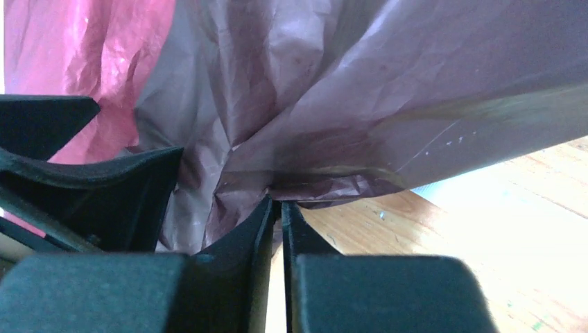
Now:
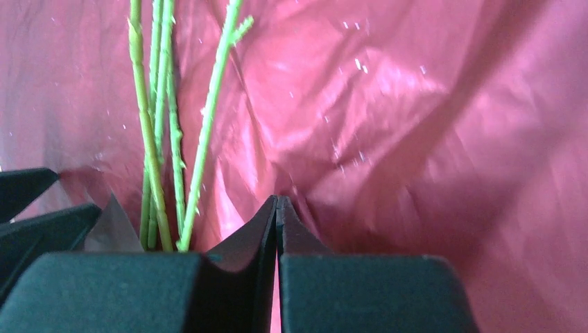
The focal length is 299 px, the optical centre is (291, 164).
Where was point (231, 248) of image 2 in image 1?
on the gripper
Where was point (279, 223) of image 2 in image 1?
on the gripper
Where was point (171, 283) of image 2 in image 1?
on the gripper
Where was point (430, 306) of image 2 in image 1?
on the gripper
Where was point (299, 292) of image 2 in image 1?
on the gripper
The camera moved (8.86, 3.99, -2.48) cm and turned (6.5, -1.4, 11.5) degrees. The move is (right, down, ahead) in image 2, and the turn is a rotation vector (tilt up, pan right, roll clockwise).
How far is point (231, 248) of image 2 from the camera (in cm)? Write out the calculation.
Same point in image 1: it moves with the camera, so can't triangulate
Estimated depth ≈ 8.2 cm
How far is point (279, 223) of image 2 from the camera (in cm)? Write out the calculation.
Same point in image 1: it moves with the camera, so can't triangulate
Estimated depth ≈ 10.6 cm
